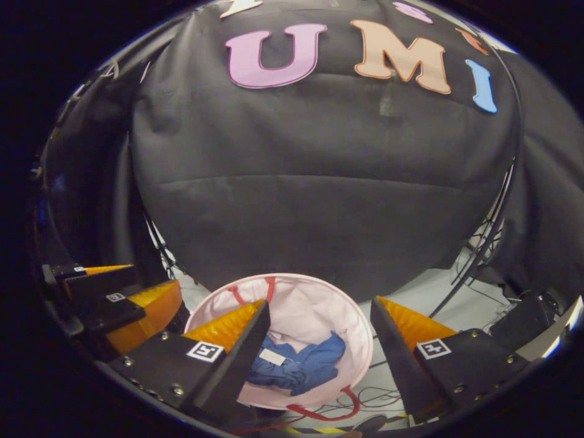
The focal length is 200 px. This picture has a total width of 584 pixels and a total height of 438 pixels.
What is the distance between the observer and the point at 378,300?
0.130m

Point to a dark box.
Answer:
(521, 319)

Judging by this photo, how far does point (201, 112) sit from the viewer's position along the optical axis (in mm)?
437

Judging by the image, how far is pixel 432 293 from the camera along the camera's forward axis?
40.88 inches

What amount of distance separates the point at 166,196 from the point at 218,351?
1.931 ft

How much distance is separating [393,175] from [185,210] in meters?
0.659

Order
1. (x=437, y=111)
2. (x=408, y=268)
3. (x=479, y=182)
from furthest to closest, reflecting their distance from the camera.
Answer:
(x=408, y=268) > (x=479, y=182) > (x=437, y=111)

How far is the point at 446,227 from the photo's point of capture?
0.653 metres

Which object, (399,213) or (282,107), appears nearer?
(282,107)

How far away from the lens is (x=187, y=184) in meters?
0.519

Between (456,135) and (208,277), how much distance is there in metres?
1.124

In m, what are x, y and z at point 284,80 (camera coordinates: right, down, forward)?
(-0.039, -0.428, 0.403)

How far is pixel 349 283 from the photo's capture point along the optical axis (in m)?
0.851

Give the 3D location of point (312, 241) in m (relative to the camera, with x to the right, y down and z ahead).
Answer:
(0.068, 0.085, 0.646)

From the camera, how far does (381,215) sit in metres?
0.597

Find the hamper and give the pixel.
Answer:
[305, 298]

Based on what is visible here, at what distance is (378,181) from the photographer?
1.744 ft

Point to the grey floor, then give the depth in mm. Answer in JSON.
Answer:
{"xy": [418, 294], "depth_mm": 1064}

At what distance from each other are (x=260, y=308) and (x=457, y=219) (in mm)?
902

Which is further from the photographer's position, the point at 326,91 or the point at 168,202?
the point at 168,202
